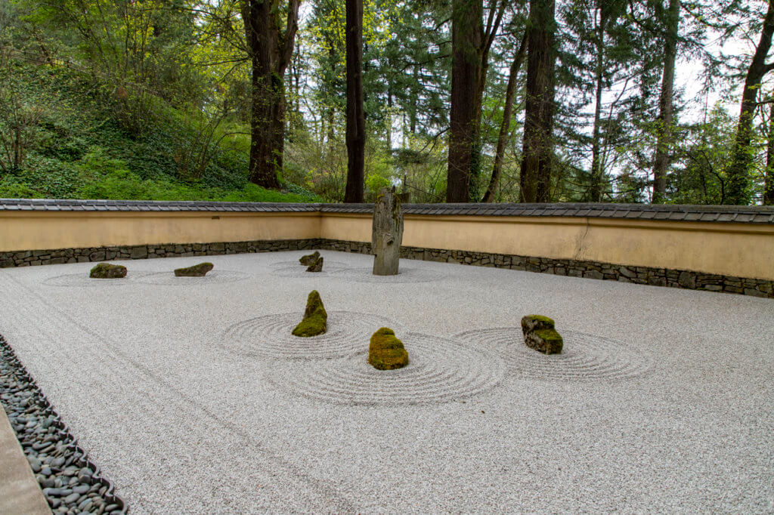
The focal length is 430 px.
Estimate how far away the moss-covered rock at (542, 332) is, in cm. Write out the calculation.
Opposite edges: (523, 337), (562, 337)
Actual size ≈ 28.8 cm
Apparent size = 562 - 523 = 39 px
Distance = focal length × actual size / apparent size = 430 × 28.8 / 39 = 317.5 cm
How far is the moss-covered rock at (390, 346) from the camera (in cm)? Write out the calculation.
Opposite edges: (386, 327), (386, 370)
Actual size ≈ 28.4 cm
Apparent size = 370 - 327 = 43 px
Distance = focal length × actual size / apparent size = 430 × 28.4 / 43 = 284.0 cm
